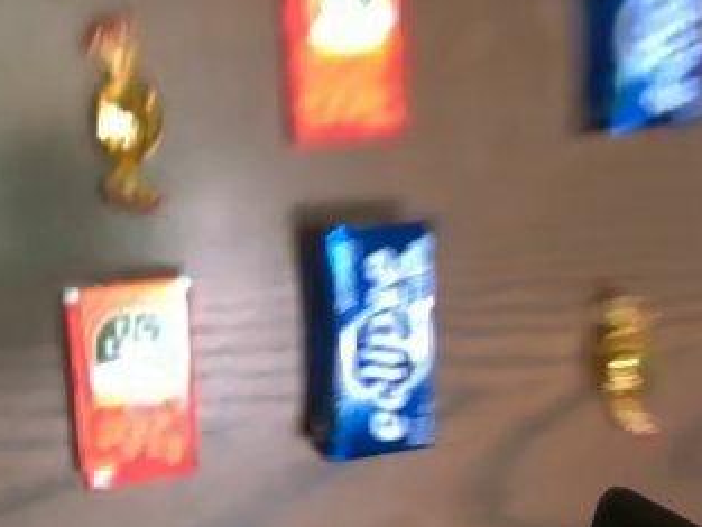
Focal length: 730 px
Looking at this photo, what's the depth of the surface at <41, 312>?
Options: 119 mm | 213 mm
213 mm
I need the actual distance from the orange candy at <131, 377> to the blue candy at <373, 333>, not the on-screen one.
Options: 240 mm | 164 mm | 77 mm | 112 mm
77 mm
The blue candy at <373, 333> is less than 540 mm from camera, true?
Options: No | Yes
Yes
What is the distance between the gold candy at <122, 115> and the surface at <259, 346>, measured point to point?
Options: 89 mm | 27 mm | 161 mm | 49 mm
89 mm
Is distance camera to the orange candy at <131, 377> smaller than 500 mm?
Options: No | Yes
Yes
Give me the range from the camera to the gold candy at <122, 115>.
Options: 405 mm | 214 mm
214 mm
